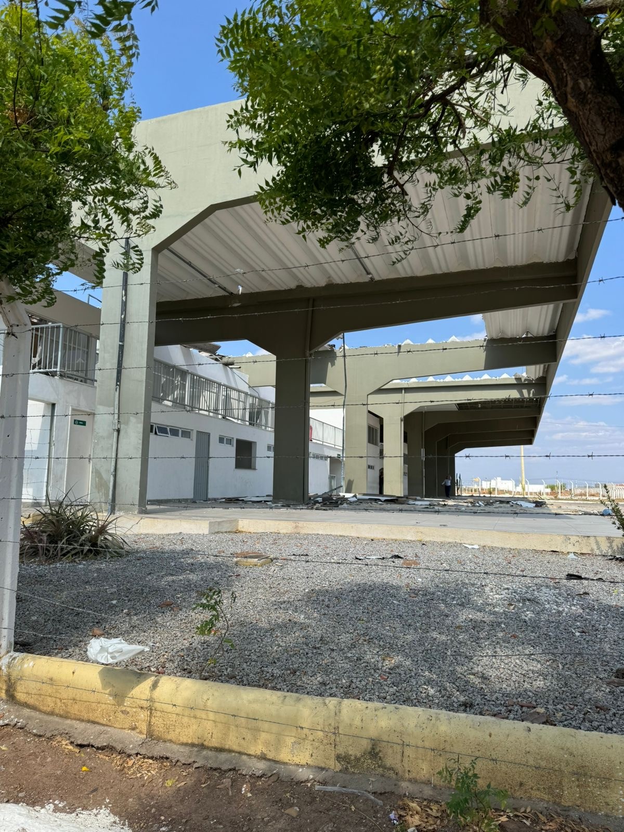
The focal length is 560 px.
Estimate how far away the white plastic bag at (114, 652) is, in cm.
282.0
